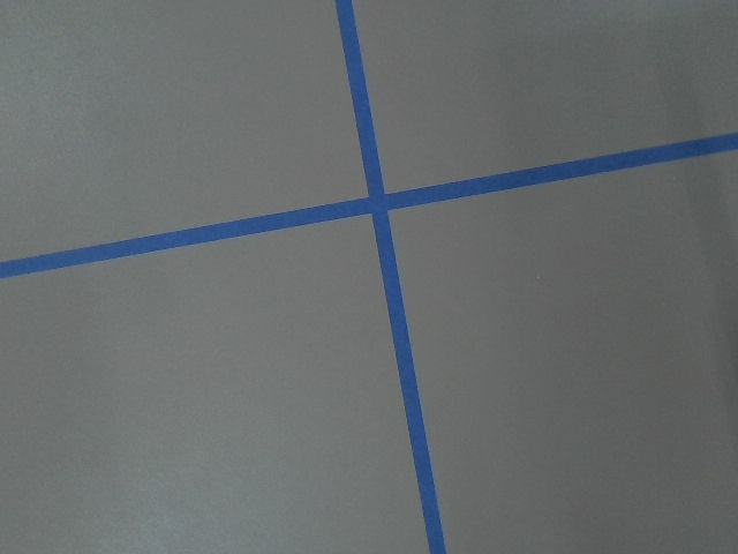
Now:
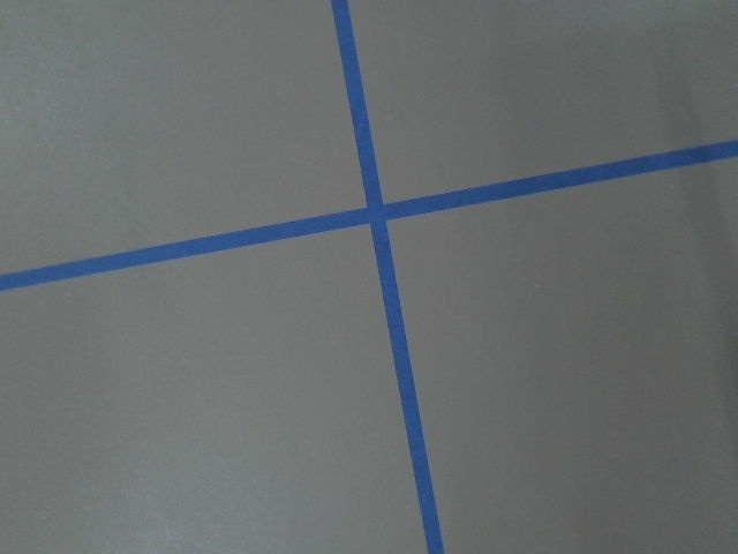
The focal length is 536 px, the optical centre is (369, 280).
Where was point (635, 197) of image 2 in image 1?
[637, 189]
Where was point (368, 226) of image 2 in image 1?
[369, 216]
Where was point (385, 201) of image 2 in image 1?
[387, 191]
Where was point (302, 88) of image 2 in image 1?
[304, 77]
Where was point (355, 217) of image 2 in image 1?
[357, 207]
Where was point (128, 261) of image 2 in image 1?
[128, 250]
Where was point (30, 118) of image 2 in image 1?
[29, 105]
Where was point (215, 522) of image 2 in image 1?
[214, 512]
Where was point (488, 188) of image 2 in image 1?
[490, 179]
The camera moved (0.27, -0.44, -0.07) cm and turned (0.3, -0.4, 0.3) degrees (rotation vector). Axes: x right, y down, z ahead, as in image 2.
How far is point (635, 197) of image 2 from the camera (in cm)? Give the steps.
In image 1: (637, 189)
Lens distortion: small
Without the rotation = (637, 189) rotated by (-0.3, 0.4, -0.3) degrees = (641, 190)
Shift in y = 190 - 197 = -7 px, too small to triangulate
Depth by eye ≈ 32.4 cm
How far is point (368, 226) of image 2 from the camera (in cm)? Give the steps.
In image 1: (369, 216)
Lens distortion: small
Without the rotation = (369, 216) rotated by (-0.3, 0.4, -0.3) degrees = (372, 219)
Shift in y = 219 - 226 = -7 px, too small to triangulate
Depth by eye ≈ 33.0 cm
